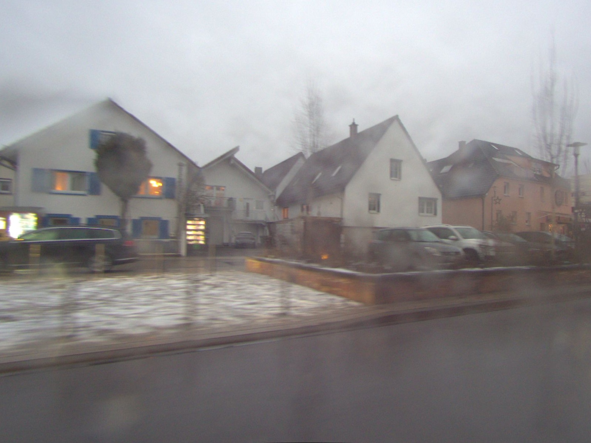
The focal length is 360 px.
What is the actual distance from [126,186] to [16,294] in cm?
1116

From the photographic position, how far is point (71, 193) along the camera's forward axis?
19165 millimetres

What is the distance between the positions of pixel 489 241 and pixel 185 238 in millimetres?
14977

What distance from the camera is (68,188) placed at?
63.2 feet

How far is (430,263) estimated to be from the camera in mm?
7874

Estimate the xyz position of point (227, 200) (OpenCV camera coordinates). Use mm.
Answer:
(-6535, -1984, 35614)

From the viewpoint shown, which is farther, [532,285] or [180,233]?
[180,233]

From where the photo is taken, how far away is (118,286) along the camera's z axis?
8406mm

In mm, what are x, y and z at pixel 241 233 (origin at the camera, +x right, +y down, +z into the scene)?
(-4611, 971, 31180)

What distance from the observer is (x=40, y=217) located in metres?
18.8

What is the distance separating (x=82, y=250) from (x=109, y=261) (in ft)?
2.69

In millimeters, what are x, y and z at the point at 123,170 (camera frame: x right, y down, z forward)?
(-8233, -2346, 17847)

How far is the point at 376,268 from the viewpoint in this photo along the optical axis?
7.02 meters

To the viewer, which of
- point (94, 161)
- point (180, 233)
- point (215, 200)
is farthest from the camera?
point (215, 200)

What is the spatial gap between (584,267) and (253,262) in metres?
9.46

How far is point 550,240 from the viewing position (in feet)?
34.6

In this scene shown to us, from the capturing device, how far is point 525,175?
35791 mm

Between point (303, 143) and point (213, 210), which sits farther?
point (213, 210)

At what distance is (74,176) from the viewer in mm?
19576

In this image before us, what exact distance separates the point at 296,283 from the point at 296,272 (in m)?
0.63

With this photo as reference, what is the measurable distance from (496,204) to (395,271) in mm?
31632

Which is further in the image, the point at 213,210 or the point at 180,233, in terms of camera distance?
the point at 213,210

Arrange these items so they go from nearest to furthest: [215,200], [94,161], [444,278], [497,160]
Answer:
[444,278] < [94,161] < [215,200] < [497,160]
